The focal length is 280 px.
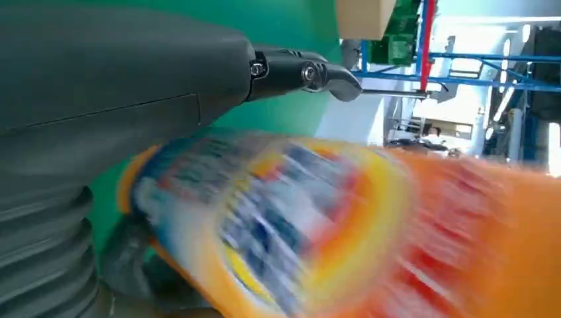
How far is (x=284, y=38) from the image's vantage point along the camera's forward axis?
0.528 m

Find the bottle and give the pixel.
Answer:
[345,226]
